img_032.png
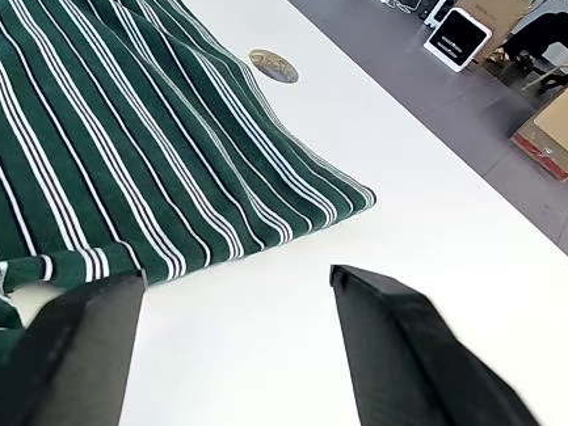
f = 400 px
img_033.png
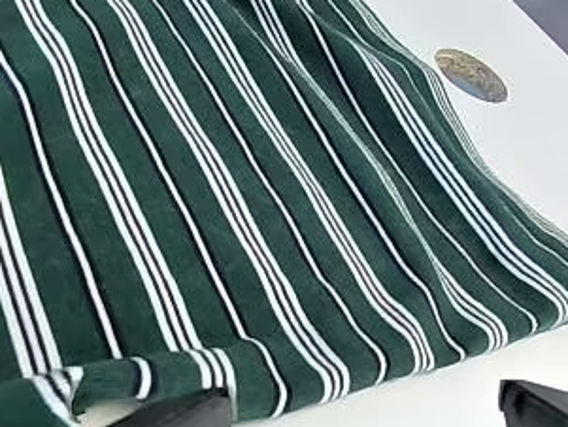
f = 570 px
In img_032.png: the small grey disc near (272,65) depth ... 0.389 meters
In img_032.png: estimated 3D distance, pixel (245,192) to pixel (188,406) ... 0.132 meters
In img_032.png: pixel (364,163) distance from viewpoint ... 0.349 meters
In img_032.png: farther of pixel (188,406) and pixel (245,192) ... pixel (245,192)
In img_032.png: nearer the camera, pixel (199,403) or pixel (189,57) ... pixel (199,403)
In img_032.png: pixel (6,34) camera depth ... 0.241 meters
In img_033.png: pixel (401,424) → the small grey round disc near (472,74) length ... 0.275 meters
